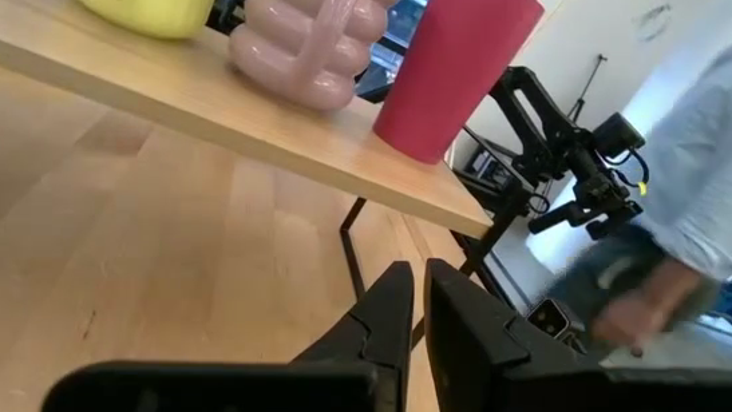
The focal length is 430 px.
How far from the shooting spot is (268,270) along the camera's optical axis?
1.194 feet

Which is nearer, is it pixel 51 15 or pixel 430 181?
pixel 51 15

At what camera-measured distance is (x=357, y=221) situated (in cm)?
52.8

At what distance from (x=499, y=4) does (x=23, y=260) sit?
32.7cm

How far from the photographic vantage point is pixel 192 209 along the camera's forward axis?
1.258 ft

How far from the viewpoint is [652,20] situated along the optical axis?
9.489 ft

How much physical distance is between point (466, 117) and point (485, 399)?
10.78 inches

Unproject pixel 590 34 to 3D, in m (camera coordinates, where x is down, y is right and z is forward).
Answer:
(-1.203, 1.573, 2.960)

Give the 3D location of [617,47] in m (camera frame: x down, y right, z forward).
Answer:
(-1.120, 1.777, 2.982)

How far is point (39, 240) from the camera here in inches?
10.88

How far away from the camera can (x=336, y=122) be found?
29.6cm

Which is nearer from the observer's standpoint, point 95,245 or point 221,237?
point 95,245

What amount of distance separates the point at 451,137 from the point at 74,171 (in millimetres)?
297

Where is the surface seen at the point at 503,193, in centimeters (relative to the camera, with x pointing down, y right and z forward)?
(-2.8, 30.6, 95.3)

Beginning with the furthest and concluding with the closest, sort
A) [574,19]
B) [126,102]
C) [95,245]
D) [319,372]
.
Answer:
[574,19], [95,245], [126,102], [319,372]

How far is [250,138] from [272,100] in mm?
72

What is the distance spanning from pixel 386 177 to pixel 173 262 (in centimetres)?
17.6

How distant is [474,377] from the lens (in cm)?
6.7

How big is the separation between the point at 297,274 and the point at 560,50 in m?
3.222

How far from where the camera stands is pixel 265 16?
25.1cm

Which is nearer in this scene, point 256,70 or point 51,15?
point 51,15

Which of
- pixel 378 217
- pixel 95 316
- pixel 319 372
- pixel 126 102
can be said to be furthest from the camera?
pixel 378 217

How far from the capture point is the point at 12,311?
0.757 ft
